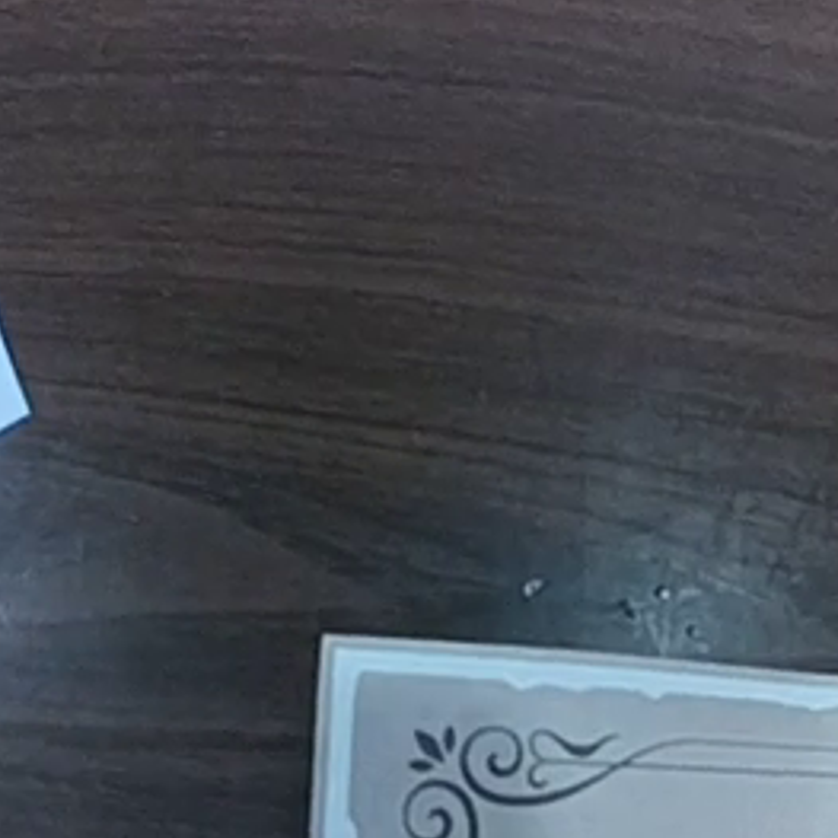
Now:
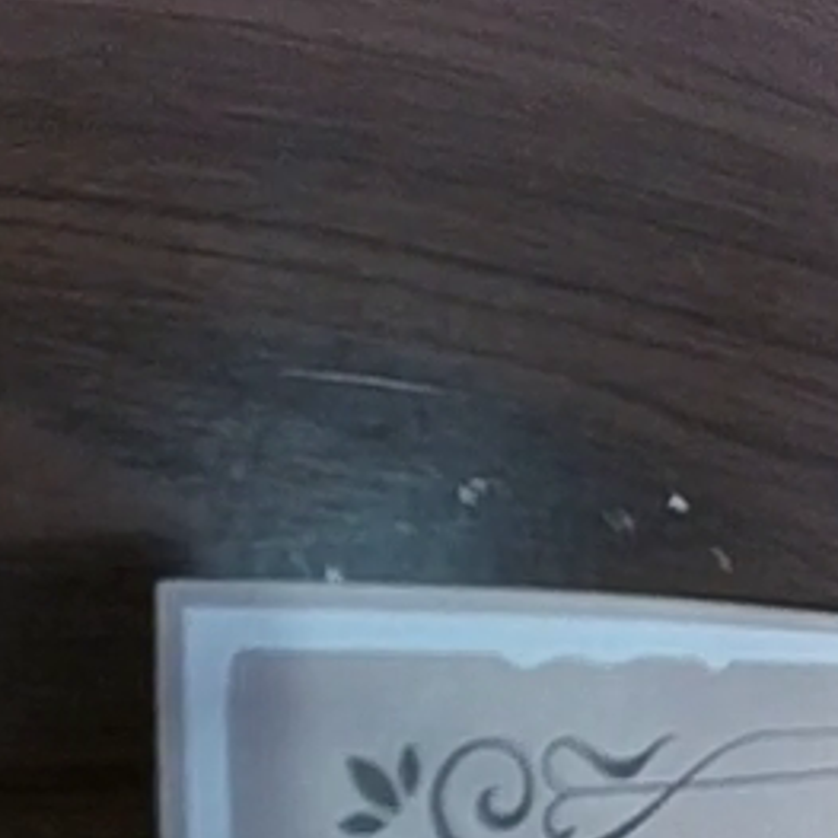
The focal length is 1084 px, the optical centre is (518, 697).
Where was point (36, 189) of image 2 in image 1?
[280, 406]
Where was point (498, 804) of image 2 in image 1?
[499, 762]
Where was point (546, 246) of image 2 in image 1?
[586, 434]
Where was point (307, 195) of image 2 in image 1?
[438, 408]
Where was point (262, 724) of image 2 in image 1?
[373, 709]
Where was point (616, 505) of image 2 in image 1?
[623, 596]
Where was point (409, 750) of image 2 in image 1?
[449, 728]
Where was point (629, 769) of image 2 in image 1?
[585, 751]
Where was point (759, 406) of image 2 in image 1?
[727, 531]
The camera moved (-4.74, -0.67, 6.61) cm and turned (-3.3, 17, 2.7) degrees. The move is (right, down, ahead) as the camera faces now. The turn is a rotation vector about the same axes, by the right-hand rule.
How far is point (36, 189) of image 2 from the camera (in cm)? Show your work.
In image 1: (280, 406)
Lens distortion: too large to triangulate
Depth ≈ 9.4 cm
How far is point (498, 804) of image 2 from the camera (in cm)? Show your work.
In image 1: (499, 762)
Lens distortion: small
Corrected for the turn = (499, 762) rotated by (3.3, -17, -2.7) degrees = (168, 710)
Disparity in x = 168 - 498 = -330 px
Pixels from centre = 168 - 518 = -350 px
Depth = (focal length · move right - pixels from centre · move ahead) / disparity = (1084 · (-4.74) - (-350) · 6.61) / (-330) = (-5138.16 - (-2313.5)) / (-330) = -2824.66 / (-330) = 8.6 cm
